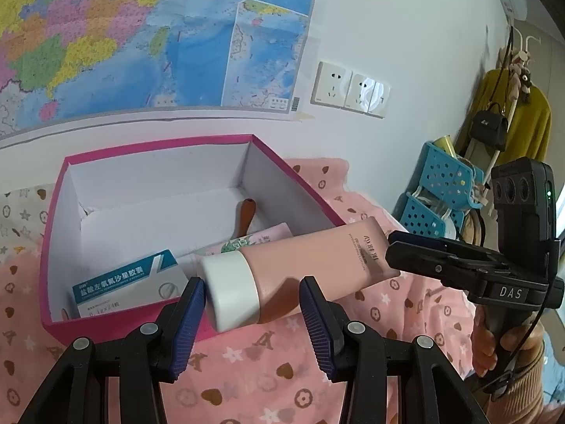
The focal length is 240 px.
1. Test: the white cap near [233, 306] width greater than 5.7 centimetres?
no
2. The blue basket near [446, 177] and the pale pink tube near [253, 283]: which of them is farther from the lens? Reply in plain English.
In terms of distance to the camera, between the blue basket near [446, 177] and the pale pink tube near [253, 283] the larger belongs to the blue basket.
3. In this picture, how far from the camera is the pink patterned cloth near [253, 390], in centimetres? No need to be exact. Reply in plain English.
The pink patterned cloth near [253, 390] is at a depth of 19 centimetres.
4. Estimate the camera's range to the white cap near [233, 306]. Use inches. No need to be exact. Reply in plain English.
The distance between the lens and the white cap near [233, 306] is 4 inches.
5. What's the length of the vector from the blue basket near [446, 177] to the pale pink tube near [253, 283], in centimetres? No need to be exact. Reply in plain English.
Measured in 3D, the distance from the blue basket near [446, 177] to the pale pink tube near [253, 283] is 86 centimetres.
